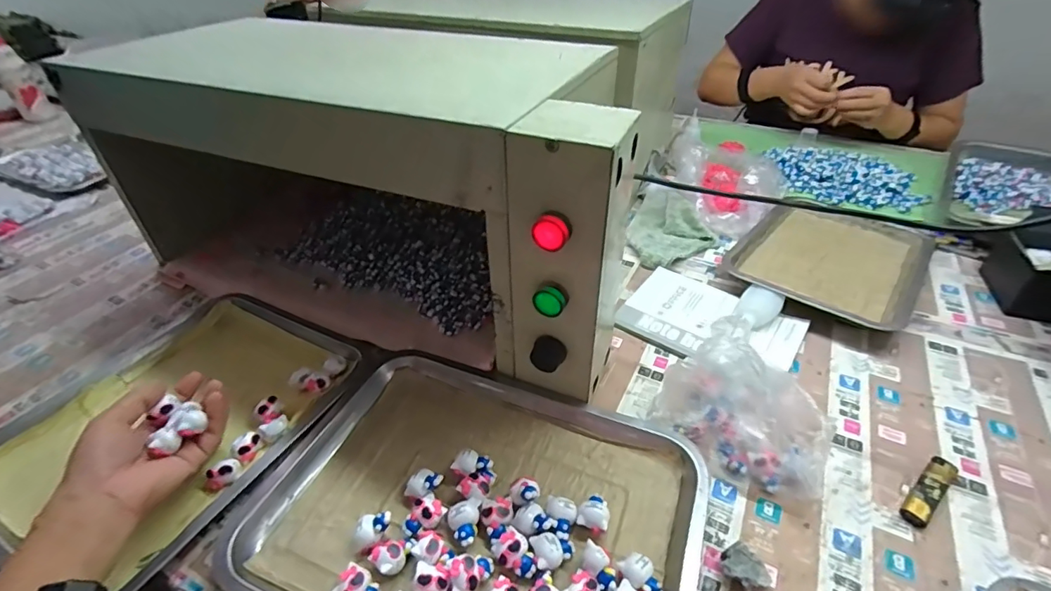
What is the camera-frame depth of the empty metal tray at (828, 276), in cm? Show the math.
Edges: (743, 236), (919, 294)
True size across the view ≈ 26.0 cm
Size in pixels = √((919 - 743)² + (294 - 236)²) = 185 px
Focal length ≈ 490 px
Distance = focal length · true size / size in pixels = 490 · 26.0 / 185 = 68.9 cm
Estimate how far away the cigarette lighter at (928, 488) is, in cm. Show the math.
Edges: (950, 462), (908, 523)
True size across the view ≈ 6.4 cm
Size in pixels = √((950 - 908)² + (523 - 462)²) = 74 px
Distance = focal length · true size / size in pixels = 490 · 6.4 / 74 = 42.4 cm
